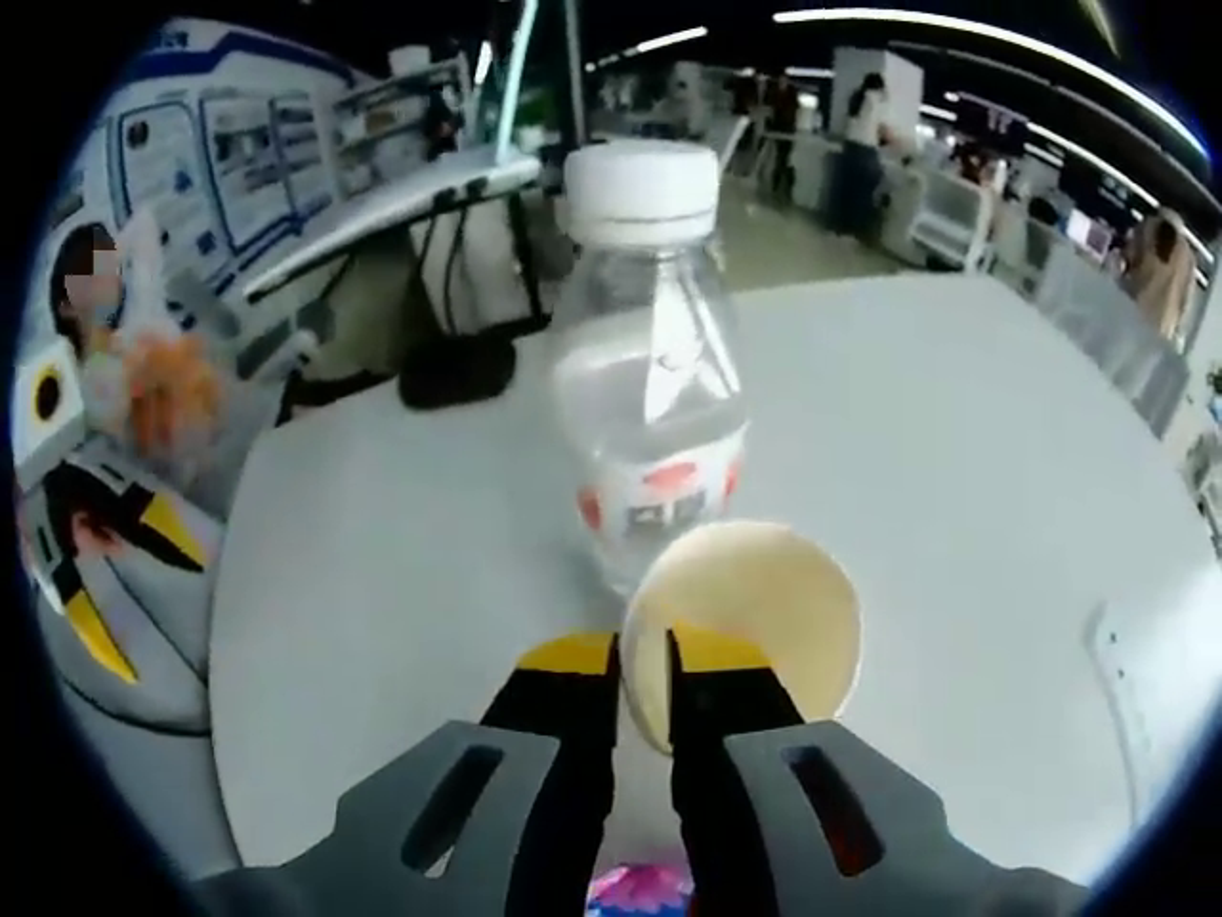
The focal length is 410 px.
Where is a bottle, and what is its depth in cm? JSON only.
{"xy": [652, 409], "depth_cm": 9.3}
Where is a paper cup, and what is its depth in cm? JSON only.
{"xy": [749, 581], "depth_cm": 12.2}
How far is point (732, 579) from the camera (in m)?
0.12
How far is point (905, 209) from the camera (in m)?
2.05
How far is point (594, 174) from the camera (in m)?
0.06
